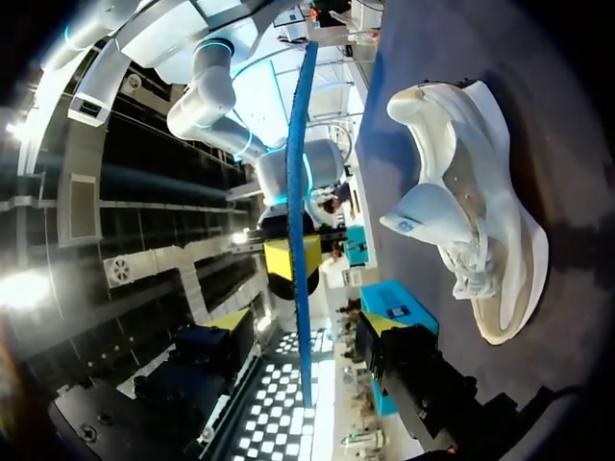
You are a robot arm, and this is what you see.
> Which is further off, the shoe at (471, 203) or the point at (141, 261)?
The point at (141, 261)
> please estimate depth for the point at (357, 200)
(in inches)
61 inches
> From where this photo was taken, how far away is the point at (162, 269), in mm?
3869 millimeters
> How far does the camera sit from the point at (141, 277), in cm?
320 centimeters
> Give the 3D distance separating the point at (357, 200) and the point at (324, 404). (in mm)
6483 millimeters
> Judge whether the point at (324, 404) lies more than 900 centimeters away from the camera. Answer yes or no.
No
